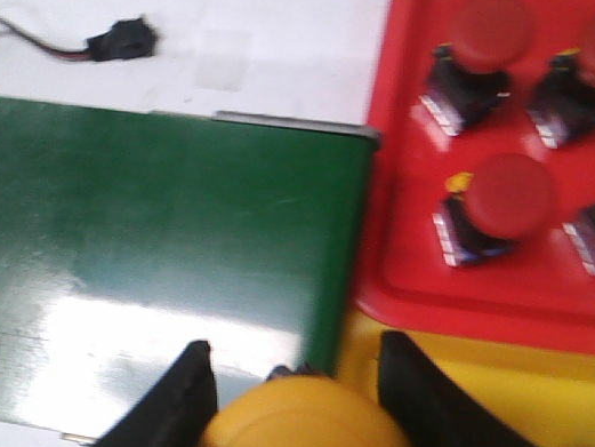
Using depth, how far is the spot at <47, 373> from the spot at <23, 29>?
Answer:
approx 0.239m
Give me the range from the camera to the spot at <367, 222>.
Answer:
Estimated at 0.286m.
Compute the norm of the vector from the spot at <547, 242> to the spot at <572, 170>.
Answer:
Estimated: 0.044m.
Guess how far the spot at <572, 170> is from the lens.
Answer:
It's 0.313m away.
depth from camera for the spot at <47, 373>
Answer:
About 0.244m from the camera.
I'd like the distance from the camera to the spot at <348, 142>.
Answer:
I'd say 0.257m.
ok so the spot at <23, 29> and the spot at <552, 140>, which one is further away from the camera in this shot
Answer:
The spot at <23, 29>, it's more distant.
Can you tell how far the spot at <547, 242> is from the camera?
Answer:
0.303m.
